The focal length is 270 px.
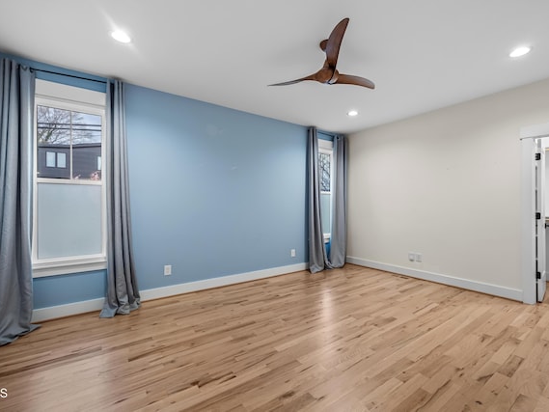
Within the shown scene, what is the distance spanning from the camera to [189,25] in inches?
86.8

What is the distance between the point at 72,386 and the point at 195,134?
2.90 meters

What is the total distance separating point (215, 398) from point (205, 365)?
0.38 metres

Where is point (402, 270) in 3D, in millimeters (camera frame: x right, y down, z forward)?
(2170, 1090, 4437)

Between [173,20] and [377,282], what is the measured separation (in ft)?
13.3

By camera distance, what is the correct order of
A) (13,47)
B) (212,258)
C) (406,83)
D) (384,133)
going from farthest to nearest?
(384,133)
(212,258)
(406,83)
(13,47)

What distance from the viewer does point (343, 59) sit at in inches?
104

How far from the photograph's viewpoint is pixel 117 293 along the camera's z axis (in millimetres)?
3024

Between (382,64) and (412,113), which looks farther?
(412,113)

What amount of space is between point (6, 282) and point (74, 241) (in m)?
0.63

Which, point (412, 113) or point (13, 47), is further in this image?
point (412, 113)

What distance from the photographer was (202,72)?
298cm

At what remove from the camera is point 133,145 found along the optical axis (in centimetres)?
328

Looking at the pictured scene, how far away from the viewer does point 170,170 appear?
140 inches

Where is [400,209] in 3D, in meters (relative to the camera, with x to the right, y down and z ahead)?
(2.17, 0.07, 4.51)

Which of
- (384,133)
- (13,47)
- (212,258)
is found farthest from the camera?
(384,133)

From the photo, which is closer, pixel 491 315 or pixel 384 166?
pixel 491 315

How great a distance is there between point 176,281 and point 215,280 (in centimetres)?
55

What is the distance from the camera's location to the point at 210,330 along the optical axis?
2.58 meters

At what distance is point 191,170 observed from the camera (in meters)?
3.70

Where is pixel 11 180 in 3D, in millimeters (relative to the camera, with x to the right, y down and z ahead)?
(-2379, -227, 2522)

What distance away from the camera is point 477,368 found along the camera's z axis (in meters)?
1.90

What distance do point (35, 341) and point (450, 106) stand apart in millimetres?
5525
